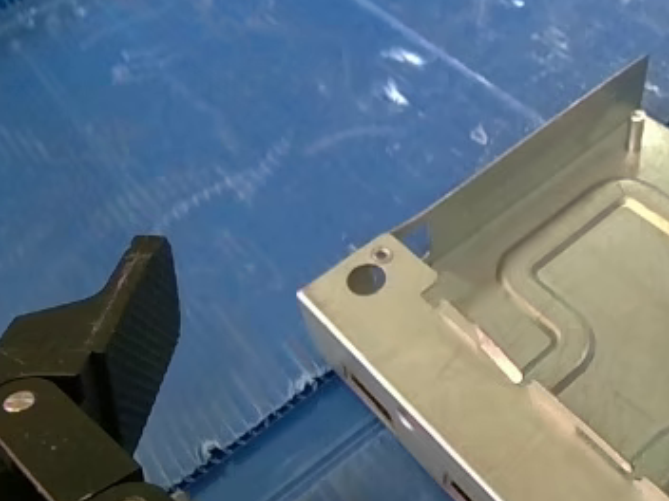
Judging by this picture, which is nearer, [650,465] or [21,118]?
[650,465]

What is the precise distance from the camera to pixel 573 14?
0.240 m

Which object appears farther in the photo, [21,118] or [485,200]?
[21,118]

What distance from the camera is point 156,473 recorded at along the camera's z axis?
176 mm

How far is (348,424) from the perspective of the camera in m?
0.174

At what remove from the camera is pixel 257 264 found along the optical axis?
203 millimetres

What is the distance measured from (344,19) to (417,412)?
14.9 cm

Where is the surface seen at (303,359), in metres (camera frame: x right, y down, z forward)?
(-0.007, 0.024, 0.184)

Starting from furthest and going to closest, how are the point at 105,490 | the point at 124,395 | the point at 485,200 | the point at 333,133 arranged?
the point at 333,133
the point at 485,200
the point at 124,395
the point at 105,490

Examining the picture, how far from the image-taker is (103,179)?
230mm

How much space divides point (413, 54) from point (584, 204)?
3.01 inches

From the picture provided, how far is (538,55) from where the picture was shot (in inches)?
9.09

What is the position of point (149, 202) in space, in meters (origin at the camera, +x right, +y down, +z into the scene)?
(-0.049, -0.013, 0.222)

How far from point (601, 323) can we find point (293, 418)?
6.8 cm

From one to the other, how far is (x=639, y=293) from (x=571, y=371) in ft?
0.082

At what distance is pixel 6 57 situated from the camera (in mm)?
271

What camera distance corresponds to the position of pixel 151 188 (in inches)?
8.84

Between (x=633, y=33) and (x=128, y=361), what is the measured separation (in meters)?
0.174

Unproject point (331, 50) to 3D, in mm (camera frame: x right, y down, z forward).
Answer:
(-1, -60, 246)

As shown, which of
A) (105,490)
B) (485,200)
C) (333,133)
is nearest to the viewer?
(105,490)

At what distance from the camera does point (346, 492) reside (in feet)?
0.542

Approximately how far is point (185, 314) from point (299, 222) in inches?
1.40

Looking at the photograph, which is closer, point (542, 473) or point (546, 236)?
point (542, 473)
